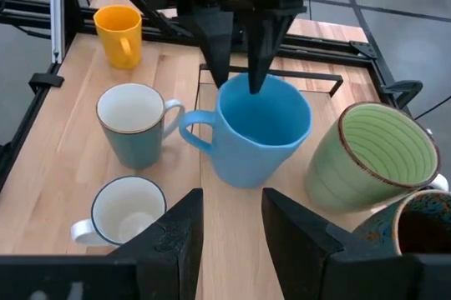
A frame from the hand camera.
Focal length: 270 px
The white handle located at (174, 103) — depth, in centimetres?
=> 41.8 centimetres.
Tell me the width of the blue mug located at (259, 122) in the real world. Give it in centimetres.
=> 10.9 centimetres.
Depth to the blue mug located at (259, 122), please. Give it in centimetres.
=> 29.7 centimetres.
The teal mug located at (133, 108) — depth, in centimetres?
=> 38.3 centimetres.
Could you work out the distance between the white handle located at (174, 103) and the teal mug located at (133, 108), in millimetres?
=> 65 millimetres.
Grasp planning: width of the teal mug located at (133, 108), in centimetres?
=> 10.3 centimetres.
